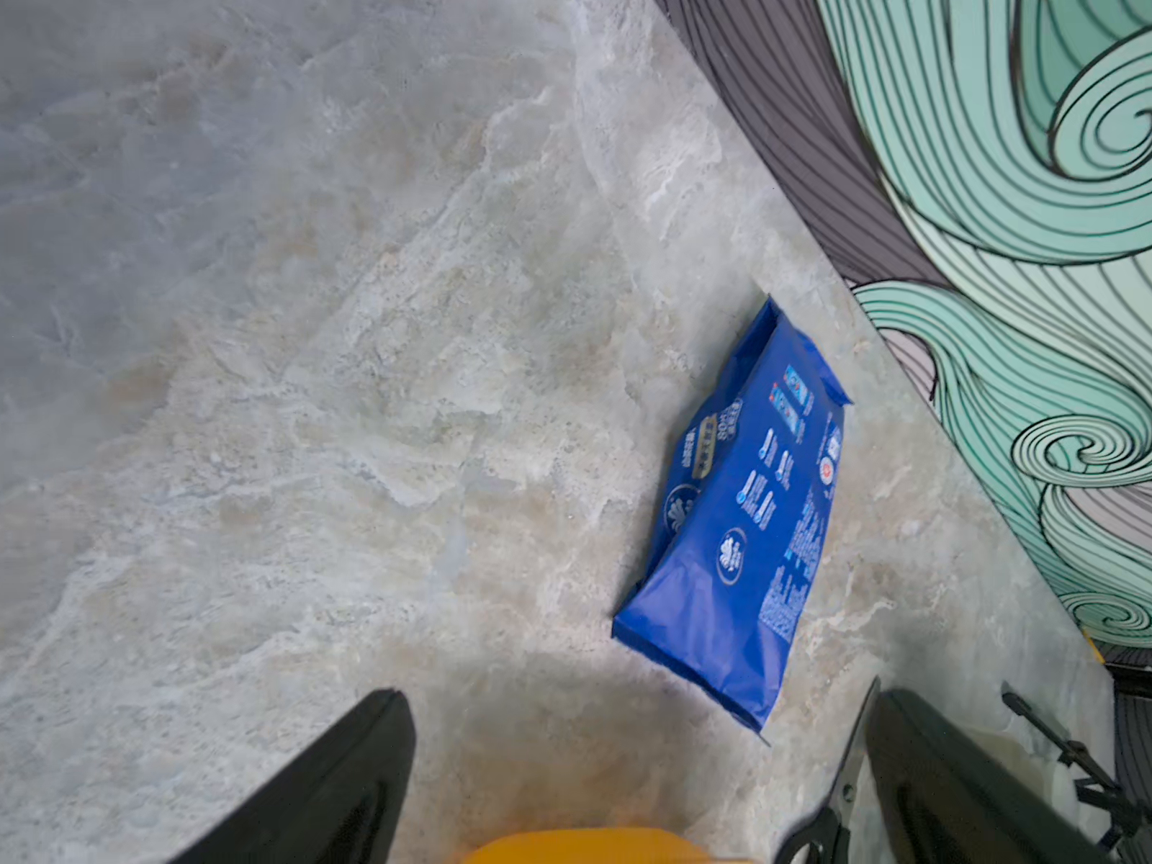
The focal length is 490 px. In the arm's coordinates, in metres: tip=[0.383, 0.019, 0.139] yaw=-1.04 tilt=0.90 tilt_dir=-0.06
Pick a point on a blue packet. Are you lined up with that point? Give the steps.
Blue packet: at (751, 524)
Where the gripper would land if lowered vertically: (455, 639)
Error right in the image ≈ 0.143 m
Error up in the image ≈ 0.048 m
Image right, in the arm's axes = (cos(yaw), sin(yaw)) = (cos(-1.04), sin(-1.04)) = (0.506, -0.862)
Image up, in the arm's axes = (-sin(yaw), cos(yaw)) = (0.862, 0.506)
Move = error right × image right + error up × image up = 0.143 × (0.506, -0.862) + 0.048 × (0.862, 0.506) = (0.114, -0.099) m
Target = tip + move = (0.383, 0.019) + (0.114, -0.099) = (0.497, -0.080) m
Length of the move = √(0.114² + (-0.099)²) = 0.151 m
Lined up (within 0.02 m)? 0.151 ≥ 0.02, so no
